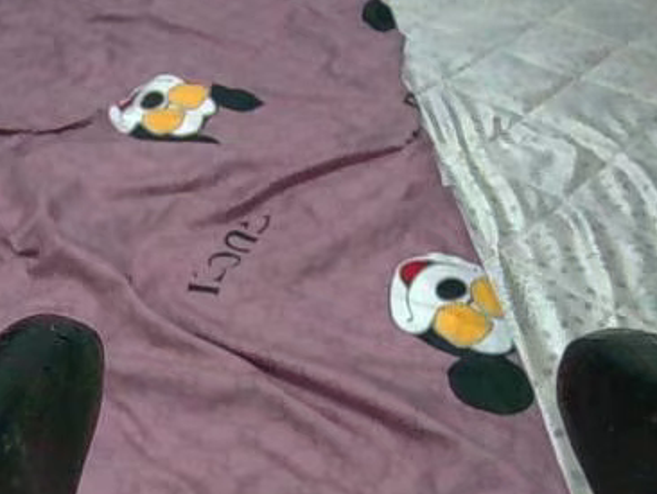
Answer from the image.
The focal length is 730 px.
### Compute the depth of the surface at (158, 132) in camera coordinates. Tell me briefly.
The surface at (158, 132) sits 62.4 centimeters from the camera.

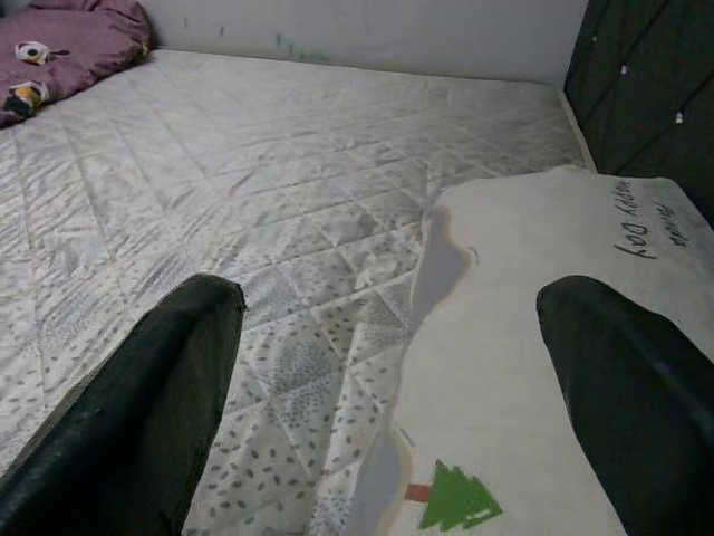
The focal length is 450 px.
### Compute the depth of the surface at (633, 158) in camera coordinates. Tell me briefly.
The surface at (633, 158) sits 70.9 centimeters from the camera.

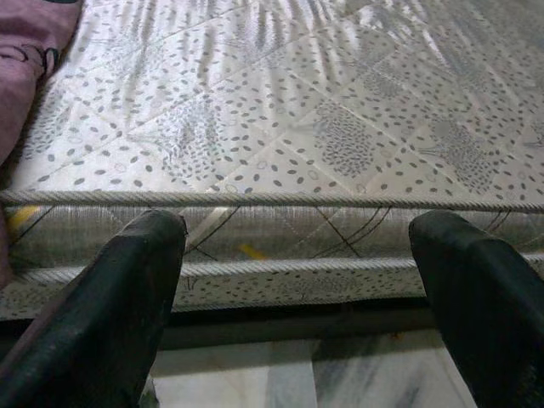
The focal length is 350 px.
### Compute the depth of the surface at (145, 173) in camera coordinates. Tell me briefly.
The surface at (145, 173) sits 29.2 centimeters from the camera.

